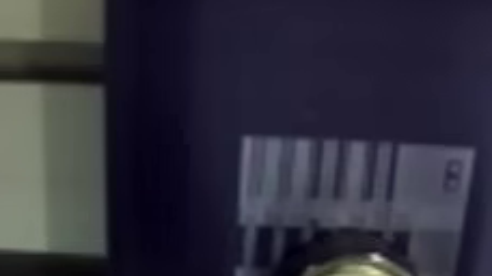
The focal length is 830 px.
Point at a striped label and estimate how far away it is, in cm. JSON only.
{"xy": [383, 188], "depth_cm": 17.5}
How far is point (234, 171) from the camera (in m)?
0.173
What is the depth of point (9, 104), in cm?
17.4
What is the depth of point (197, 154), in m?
0.171
